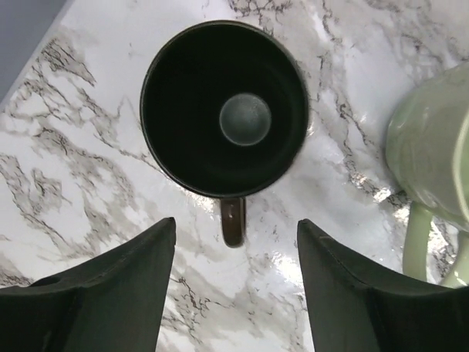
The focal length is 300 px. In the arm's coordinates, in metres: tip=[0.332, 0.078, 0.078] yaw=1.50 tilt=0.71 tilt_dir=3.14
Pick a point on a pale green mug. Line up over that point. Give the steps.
Pale green mug: pixel (440, 146)
Spot straight below the gripper: (235, 227)
Gap right in the image: about 0.085 m
Gap up in the image: about 0.040 m
Image right, in the arm's axes = (cos(yaw), sin(yaw)) = (cos(1.50), sin(1.50)) = (0.071, 0.997)
Image up, in the arm's axes = (-sin(yaw), cos(yaw)) = (-0.997, 0.071)
Move = gap right * image right + gap up * image up = 0.085 * (0.071, 0.997) + 0.040 * (-0.997, 0.071) = (-0.034, 0.088) m
New position = tip + move = (0.332, 0.078) + (-0.034, 0.088) = (0.298, 0.166) m
Length of the move = sqrt((-0.034)^2 + 0.088^2) = 0.094 m
Lined up before the move (within 0.02 m)? 0.094 >= 0.02, so no
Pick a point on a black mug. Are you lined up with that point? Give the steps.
Black mug: pixel (225, 99)
Spot straight below the gripper: (235, 227)
Gap right in the image: about -0.011 m
Gap up in the image: about 0.067 m
Image right, in the arm's axes = (cos(yaw), sin(yaw)) = (cos(1.50), sin(1.50)) = (0.071, 0.997)
Image up, in the arm's axes = (-sin(yaw), cos(yaw)) = (-0.997, 0.071)
Move = gap right * image right + gap up * image up = -0.011 * (0.071, 0.997) + 0.067 * (-0.997, 0.071) = (-0.068, -0.006) m
New position = tip + move = (0.332, 0.078) + (-0.068, -0.006) = (0.264, 0.072) m
Length of the move = sqrt((-0.068)^2 + (-0.006)^2) = 0.068 m
Lined up (within 0.02 m)? 0.068 >= 0.02, so no
